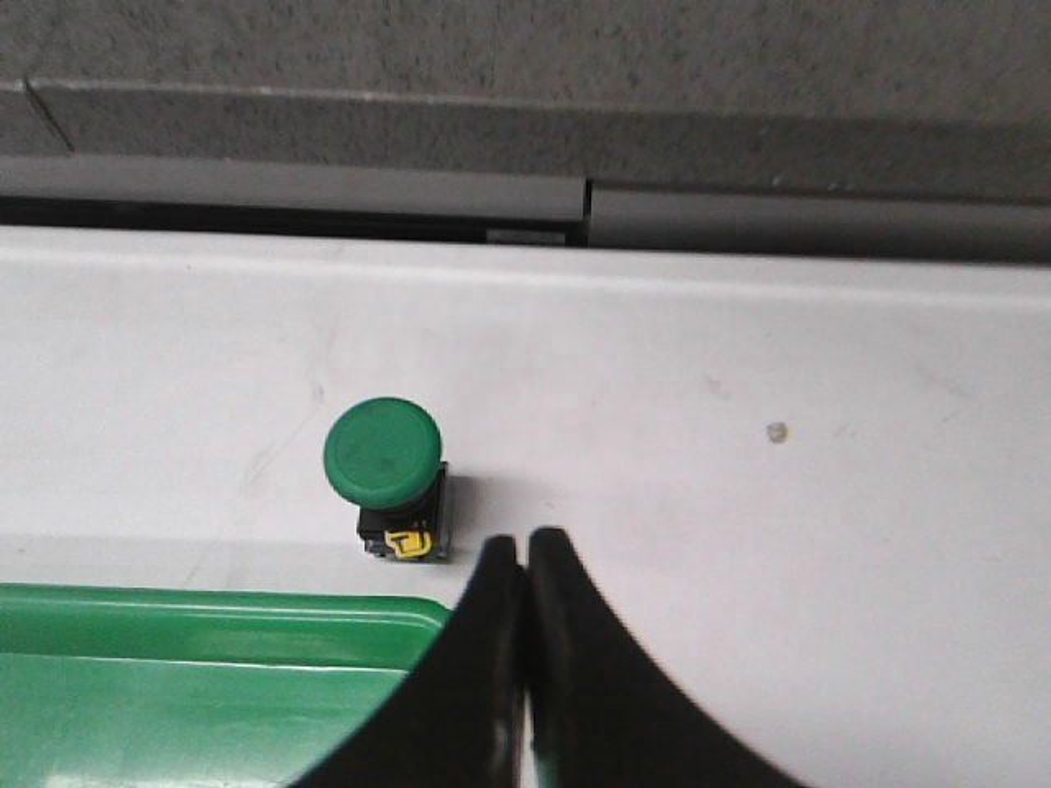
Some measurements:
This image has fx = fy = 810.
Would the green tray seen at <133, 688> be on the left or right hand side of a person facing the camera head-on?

right

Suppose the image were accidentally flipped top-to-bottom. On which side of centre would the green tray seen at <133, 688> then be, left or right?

left

